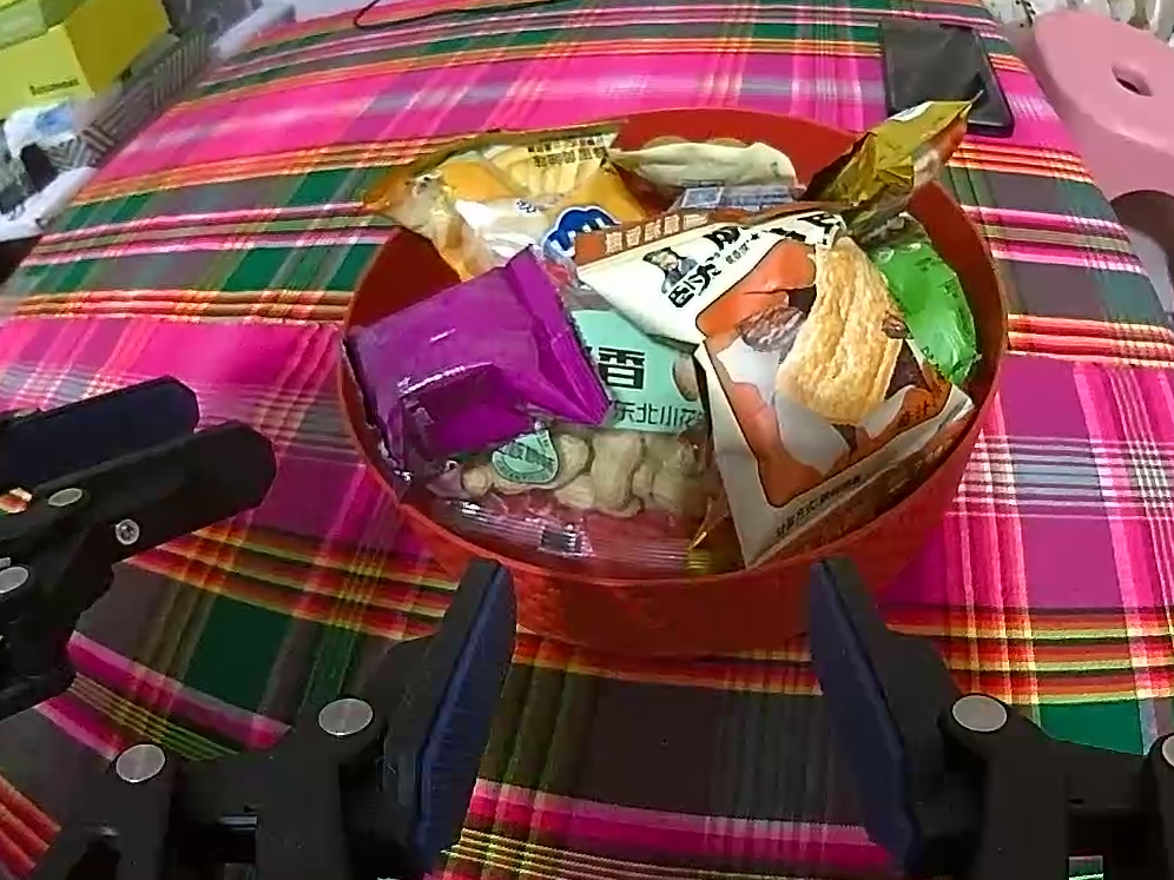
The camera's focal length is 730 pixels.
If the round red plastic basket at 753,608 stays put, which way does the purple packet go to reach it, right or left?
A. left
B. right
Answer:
B
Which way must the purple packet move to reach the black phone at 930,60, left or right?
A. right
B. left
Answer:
A
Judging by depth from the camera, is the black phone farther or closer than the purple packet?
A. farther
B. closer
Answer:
A
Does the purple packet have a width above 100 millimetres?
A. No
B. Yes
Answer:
A
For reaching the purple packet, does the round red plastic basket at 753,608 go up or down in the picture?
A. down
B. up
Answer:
B
